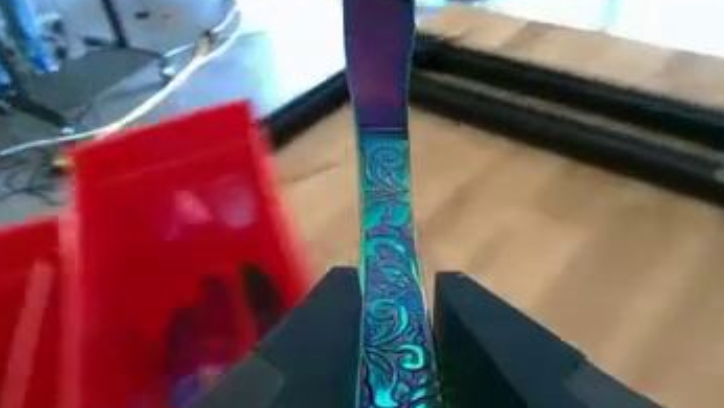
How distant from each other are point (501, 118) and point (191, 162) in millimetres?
233

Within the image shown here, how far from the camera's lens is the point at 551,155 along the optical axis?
471 mm

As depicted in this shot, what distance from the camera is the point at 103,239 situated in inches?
13.49

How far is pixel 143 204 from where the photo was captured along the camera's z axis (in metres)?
0.373

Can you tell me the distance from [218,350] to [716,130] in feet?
1.105

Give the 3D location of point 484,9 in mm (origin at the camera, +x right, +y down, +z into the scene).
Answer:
(119, -191, 665)

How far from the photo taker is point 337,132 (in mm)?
531

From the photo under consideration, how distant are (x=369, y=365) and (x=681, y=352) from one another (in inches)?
11.56

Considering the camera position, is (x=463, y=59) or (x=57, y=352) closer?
(x=57, y=352)

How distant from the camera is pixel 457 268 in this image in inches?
15.83

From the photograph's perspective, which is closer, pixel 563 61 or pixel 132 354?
pixel 132 354

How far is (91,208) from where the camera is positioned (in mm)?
345

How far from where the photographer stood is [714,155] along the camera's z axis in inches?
16.78

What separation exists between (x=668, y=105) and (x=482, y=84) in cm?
13.8

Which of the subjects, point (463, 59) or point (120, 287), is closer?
point (120, 287)

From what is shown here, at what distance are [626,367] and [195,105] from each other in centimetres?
244.9

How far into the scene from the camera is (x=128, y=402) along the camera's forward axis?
0.932 feet

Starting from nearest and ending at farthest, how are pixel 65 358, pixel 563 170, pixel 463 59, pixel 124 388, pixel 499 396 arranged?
pixel 499 396 → pixel 65 358 → pixel 124 388 → pixel 563 170 → pixel 463 59

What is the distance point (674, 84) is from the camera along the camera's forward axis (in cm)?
51.4

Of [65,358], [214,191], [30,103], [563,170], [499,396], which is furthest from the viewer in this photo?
[30,103]

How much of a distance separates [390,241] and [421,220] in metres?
0.326

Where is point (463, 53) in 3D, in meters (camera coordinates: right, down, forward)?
(0.083, -0.125, 0.564)

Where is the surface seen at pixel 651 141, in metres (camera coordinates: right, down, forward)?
(0.187, -0.041, 0.444)
